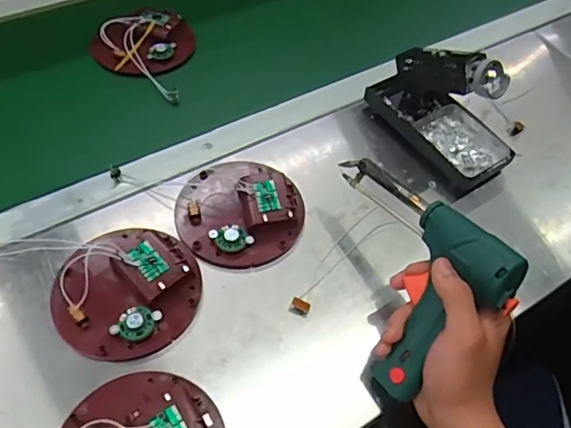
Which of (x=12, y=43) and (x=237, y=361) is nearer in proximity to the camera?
(x=237, y=361)

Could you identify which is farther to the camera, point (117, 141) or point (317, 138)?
point (117, 141)

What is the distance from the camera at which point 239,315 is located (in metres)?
0.466

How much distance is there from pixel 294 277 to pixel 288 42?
865 millimetres

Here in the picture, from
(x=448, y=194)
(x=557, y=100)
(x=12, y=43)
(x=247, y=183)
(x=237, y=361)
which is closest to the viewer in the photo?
(x=237, y=361)

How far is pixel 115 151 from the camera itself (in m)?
1.192

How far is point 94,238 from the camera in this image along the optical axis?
50.5cm

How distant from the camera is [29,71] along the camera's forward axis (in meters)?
1.093

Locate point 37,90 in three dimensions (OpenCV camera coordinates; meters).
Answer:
(-0.503, -0.251, 1.111)

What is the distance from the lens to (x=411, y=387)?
40.5cm

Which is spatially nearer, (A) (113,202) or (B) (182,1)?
(A) (113,202)

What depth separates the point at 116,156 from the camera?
119.9cm

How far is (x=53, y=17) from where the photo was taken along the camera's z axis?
3.510 feet

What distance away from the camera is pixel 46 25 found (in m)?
1.071

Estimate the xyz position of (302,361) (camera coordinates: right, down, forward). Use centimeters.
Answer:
(1.5, 12.4, 45.1)

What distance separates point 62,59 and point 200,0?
1.004 feet

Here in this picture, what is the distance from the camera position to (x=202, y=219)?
52.9 cm

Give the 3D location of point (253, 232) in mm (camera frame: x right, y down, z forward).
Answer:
(-30, 17, 503)

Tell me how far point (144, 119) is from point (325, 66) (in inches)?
17.42

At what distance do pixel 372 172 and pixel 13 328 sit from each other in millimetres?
331

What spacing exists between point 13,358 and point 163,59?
0.386m

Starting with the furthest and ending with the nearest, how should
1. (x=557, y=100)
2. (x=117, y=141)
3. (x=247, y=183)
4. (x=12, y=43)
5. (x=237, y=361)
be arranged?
1. (x=117, y=141)
2. (x=12, y=43)
3. (x=557, y=100)
4. (x=247, y=183)
5. (x=237, y=361)

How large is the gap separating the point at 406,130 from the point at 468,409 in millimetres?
317
